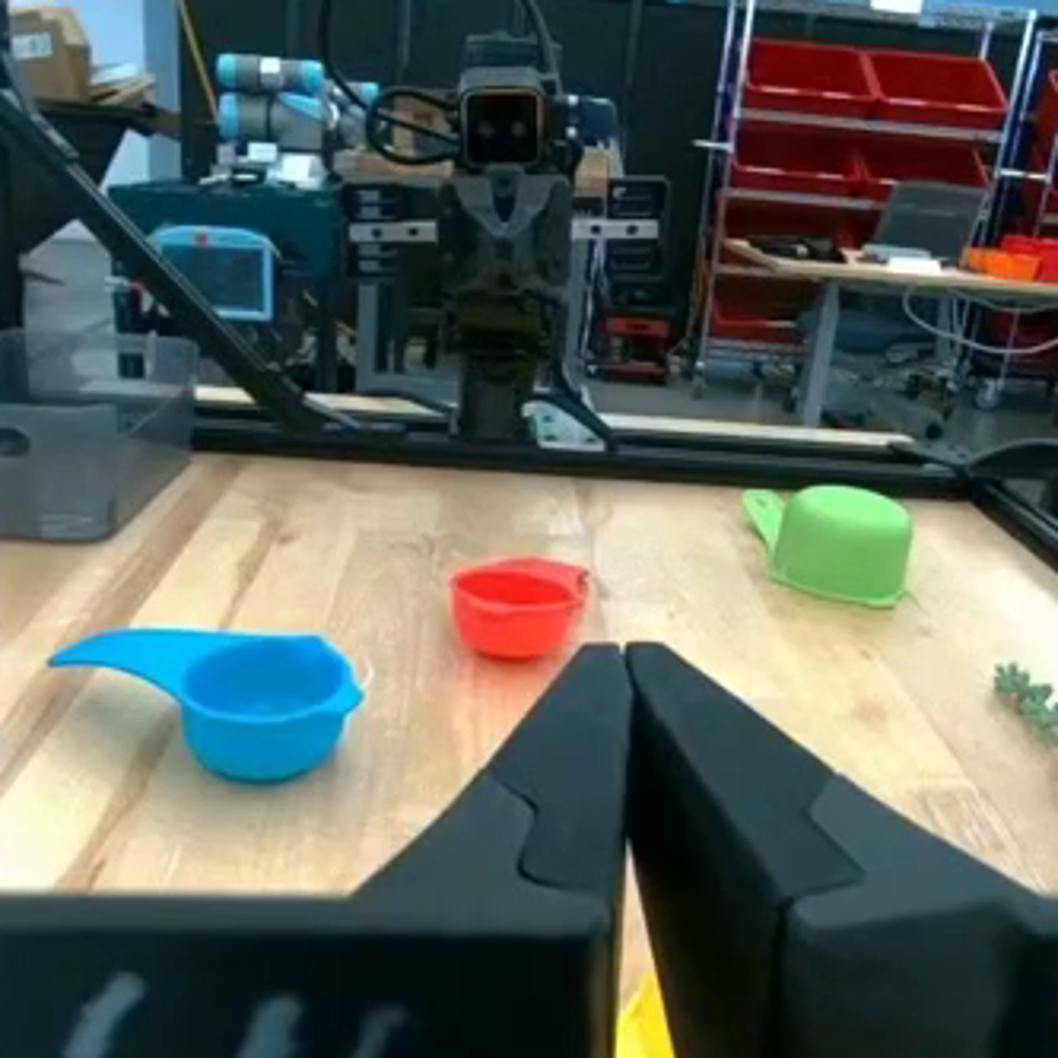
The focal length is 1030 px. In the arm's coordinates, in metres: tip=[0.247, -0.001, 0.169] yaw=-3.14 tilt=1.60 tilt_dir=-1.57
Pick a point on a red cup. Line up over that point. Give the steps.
Red cup: pixel (519, 605)
Going straight down, the gripper lands: below the image
Gap right in the image ~ 0.000 m
Gap up in the image ~ 0.362 m
Image right, in the arm's axes = (cos(yaw), sin(yaw)) = (cos(-3.14), sin(-3.14)) = (-1.000, -0.002)
Image up, in the arm's axes = (-sin(yaw), cos(yaw)) = (0.002, -1.000)
Move = gap right * image right + gap up * image up = 0.000 * (-1.000, -0.002) + 0.362 * (0.002, -1.000) = (0.001, -0.362) m
New position = tip + move = (0.247, -0.001) + (0.001, -0.362) = (0.248, -0.363) m
Length of the move = sqrt(0.001**2 + (-0.362)**2) = 0.362 m
Already lined up (within 0.02 m)? 0.362 >= 0.02, so no
